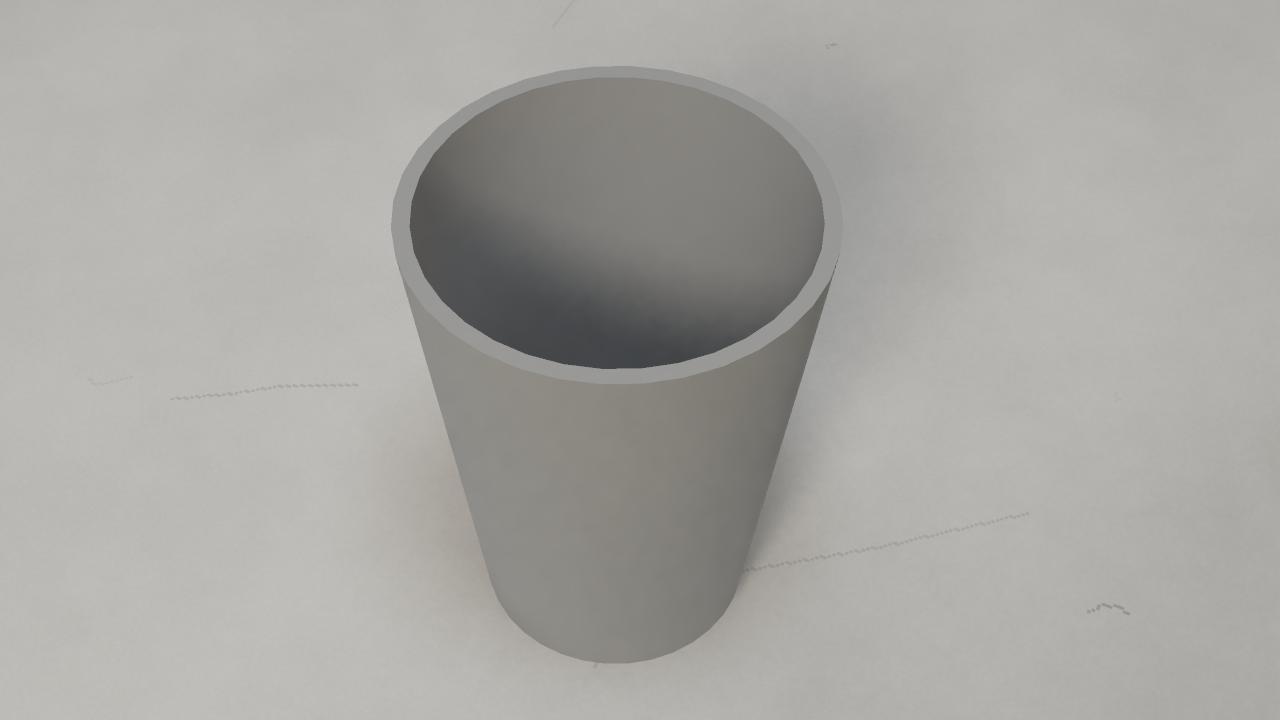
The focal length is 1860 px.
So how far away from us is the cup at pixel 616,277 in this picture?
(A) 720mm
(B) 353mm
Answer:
(B) 353mm
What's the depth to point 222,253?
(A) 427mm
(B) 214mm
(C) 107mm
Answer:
(A) 427mm
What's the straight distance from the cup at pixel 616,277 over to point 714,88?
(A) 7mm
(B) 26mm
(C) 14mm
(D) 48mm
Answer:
(D) 48mm
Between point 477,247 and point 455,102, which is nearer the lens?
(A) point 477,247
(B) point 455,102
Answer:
(A) point 477,247
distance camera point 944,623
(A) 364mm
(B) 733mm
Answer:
(A) 364mm
